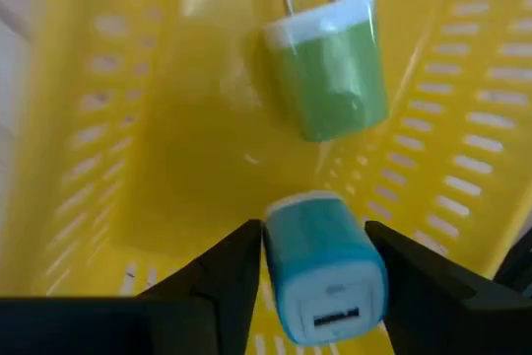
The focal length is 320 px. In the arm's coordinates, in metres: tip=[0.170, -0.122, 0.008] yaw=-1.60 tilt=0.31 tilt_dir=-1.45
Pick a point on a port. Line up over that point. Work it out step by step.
Port: pixel (325, 319)
Going straight down, the gripper lands at: (314, 233)
Gap right in the image ≈ -0.010 m, ignoring height (the point only appears right of the landing spot because of the viewpoint)
Gap up in the image ≈ -0.006 m
Image right, in the arm's axes = (cos(yaw), sin(yaw)) = (cos(-1.60), sin(-1.60)) = (-0.029, -1.000)
Image up, in the arm's axes = (-sin(yaw), cos(yaw)) = (1.000, -0.029)
Move = gap right × image right + gap up × image up = -0.010 × (-0.029, -1.000) + (-0.006) × (1.000, -0.029) = (-0.006, 0.010) m
Goal = tip + move = (0.170, -0.122) + (-0.006, 0.010) = (0.164, -0.112) m
Length of the move = √((-0.006)² + 0.010²) = 0.012 m
Already lined up (within 0.02 m)? 0.012 < 0.02, so yes
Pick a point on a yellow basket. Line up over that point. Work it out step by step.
Yellow basket: pixel (163, 149)
Going straight down, the gripper lands at: (314, 233)
Gap right in the image ≈ -0.046 m
Gap up in the image ≈ 0.028 m
Image right, in the arm's axes = (cos(yaw), sin(yaw)) = (cos(-1.60), sin(-1.60)) = (-0.029, -1.000)
Image up, in the arm's axes = (-sin(yaw), cos(yaw)) = (1.000, -0.029)
Move = gap right × image right + gap up × image up = -0.046 × (-0.029, -1.000) + 0.028 × (1.000, -0.029) = (0.029, 0.045) m
Goal = tip + move = (0.170, -0.122) + (0.029, 0.045) = (0.199, -0.077) m
Length of the move = √(0.029² + 0.045²) = 0.054 m
Already lined up (within 0.02 m)? 0.054 ≥ 0.02, so no
